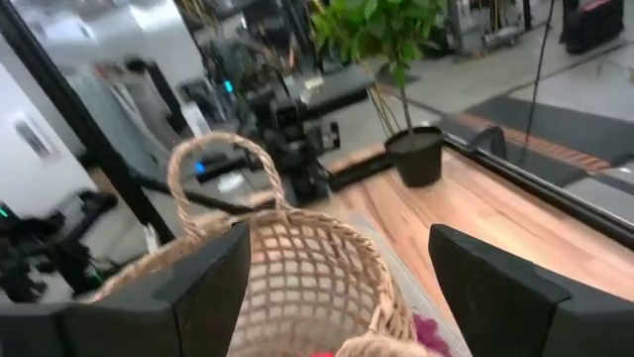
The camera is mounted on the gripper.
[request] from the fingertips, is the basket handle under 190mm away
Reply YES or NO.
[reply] NO
